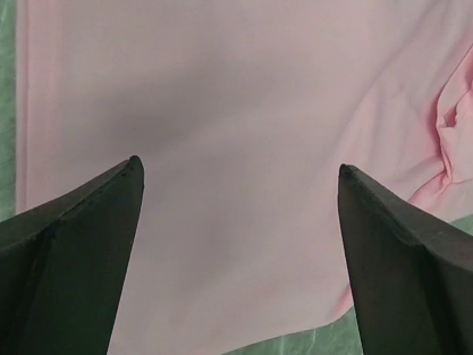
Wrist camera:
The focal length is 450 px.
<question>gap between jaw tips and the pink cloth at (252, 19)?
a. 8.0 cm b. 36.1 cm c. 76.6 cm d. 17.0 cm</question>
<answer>d. 17.0 cm</answer>
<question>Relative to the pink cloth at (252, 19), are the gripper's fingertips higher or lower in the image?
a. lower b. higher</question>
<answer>a. lower</answer>
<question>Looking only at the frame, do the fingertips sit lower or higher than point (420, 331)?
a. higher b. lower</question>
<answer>a. higher</answer>
